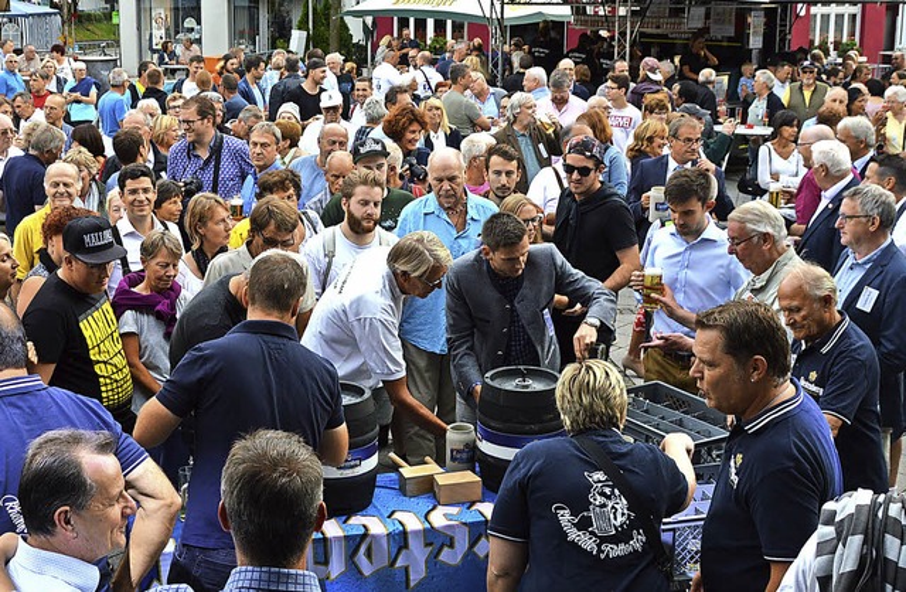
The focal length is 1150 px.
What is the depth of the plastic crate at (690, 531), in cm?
393.9
